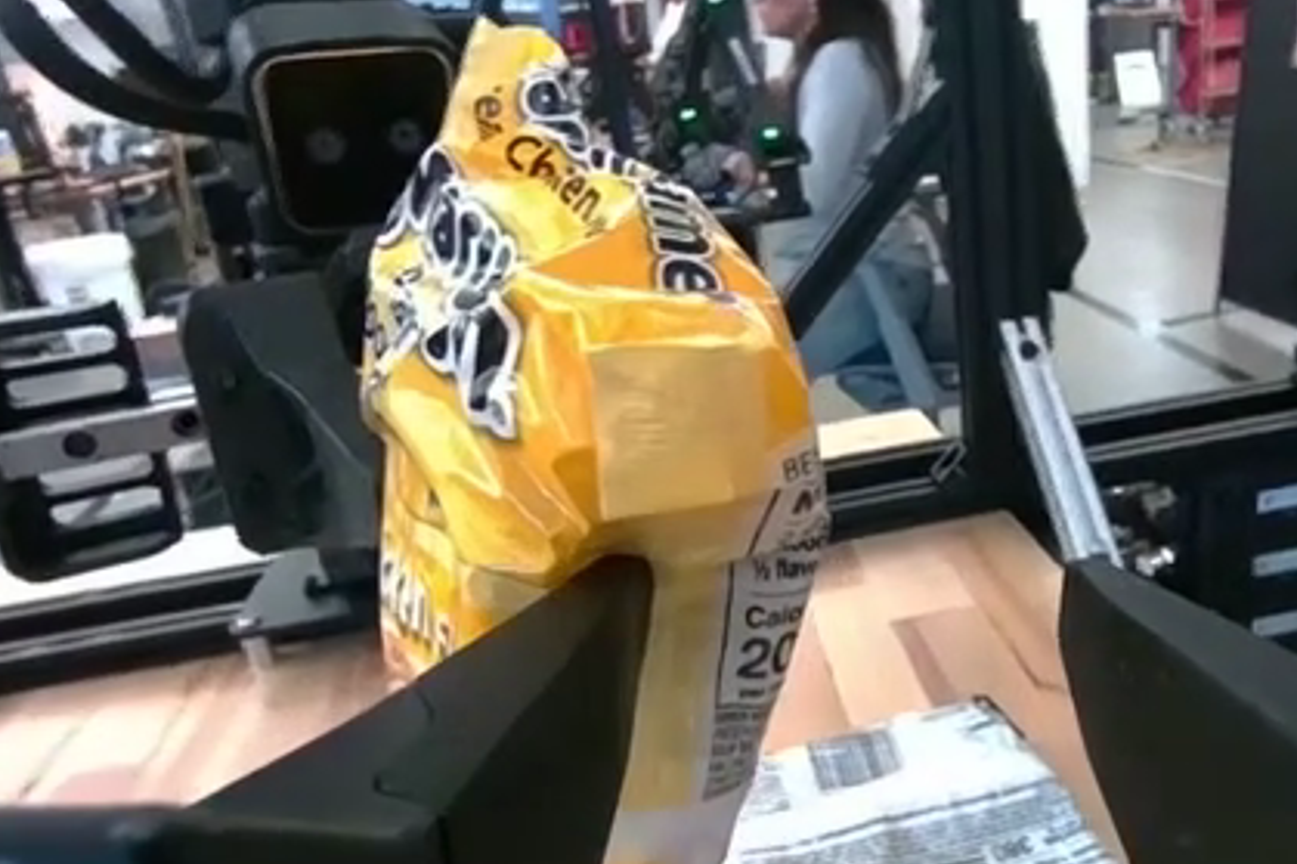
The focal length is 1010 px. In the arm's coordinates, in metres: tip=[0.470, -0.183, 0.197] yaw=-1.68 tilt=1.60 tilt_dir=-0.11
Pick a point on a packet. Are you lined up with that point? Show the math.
Packet: at (586, 336)
Spot straight below the gripper: below the image
Offset right in the image ≈ -0.025 m
Offset up in the image ≈ 0.000 m
Image right, in the arm's axes = (cos(yaw), sin(yaw)) = (cos(-1.68), sin(-1.68)) = (-0.109, -0.994)
Image up, in the arm's axes = (-sin(yaw), cos(yaw)) = (0.994, -0.109)
Move = offset right × image right + offset up × image up = -0.025 × (-0.109, -0.994) + 0.000 × (0.994, -0.109) = (0.003, 0.025) m
Goal = tip + move = (0.470, -0.183) + (0.003, 0.025) = (0.473, -0.158) m
Length of the move = √(0.003² + 0.025²) = 0.025 m
Lined up (within 0.02 m)? 0.025 ≥ 0.02, so no
